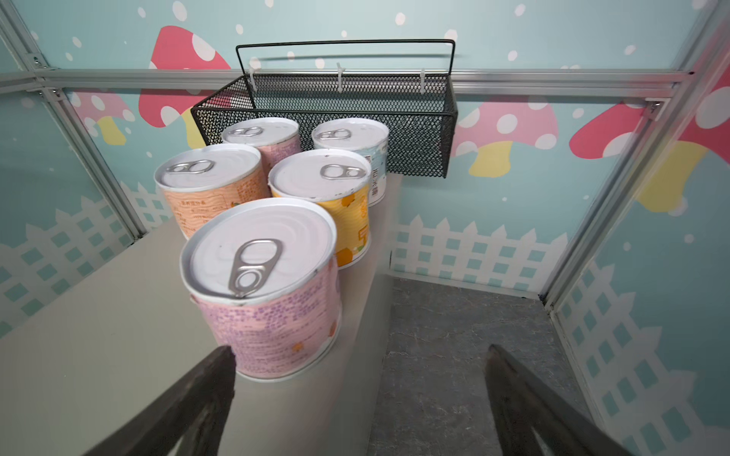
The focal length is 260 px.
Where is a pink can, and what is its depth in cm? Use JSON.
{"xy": [264, 288], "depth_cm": 10.8}
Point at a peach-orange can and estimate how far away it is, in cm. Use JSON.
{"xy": [209, 185], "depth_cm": 17.3}
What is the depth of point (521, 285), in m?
0.63
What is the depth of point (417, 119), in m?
0.30
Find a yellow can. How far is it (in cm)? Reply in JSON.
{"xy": [319, 198], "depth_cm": 16.2}
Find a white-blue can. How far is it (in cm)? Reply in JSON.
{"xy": [352, 141], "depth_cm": 23.6}
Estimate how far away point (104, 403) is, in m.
0.13
